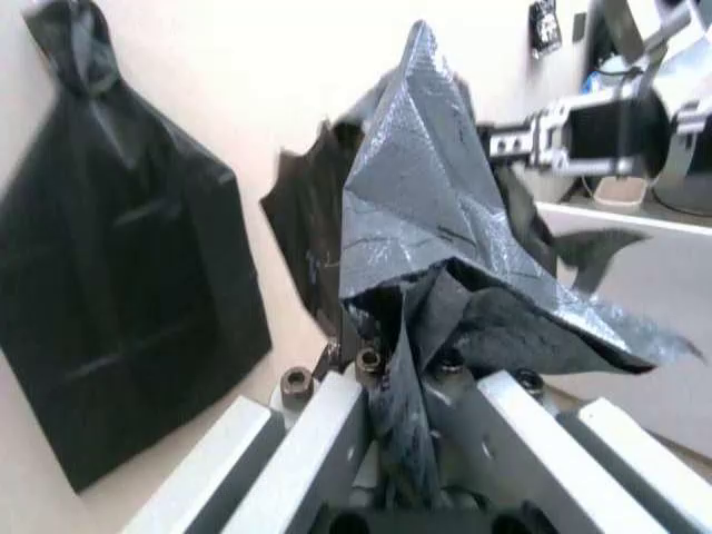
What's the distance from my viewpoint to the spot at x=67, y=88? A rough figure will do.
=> 385 mm.
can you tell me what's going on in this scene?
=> a metal gripper in the foreground is holding up a crumpled piece of shiny black plastic that looks like a bag. another black plastic bag lies off to the left on a pale surface. a second robot arm reaches in from the upper right, with some clutter in the background behind it.
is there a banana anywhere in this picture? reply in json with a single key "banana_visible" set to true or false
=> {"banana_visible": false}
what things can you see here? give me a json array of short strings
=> ["crumpled black plastic in the gripper", "black plastic bag on the left", "metal gripper fingers", "another robot arm", "small pinkish container", "light-colored surface"]
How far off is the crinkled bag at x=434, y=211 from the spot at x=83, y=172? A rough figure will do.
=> 442 mm.
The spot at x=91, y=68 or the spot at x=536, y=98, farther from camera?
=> The spot at x=536, y=98.
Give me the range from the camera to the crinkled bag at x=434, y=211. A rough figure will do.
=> 108 mm.
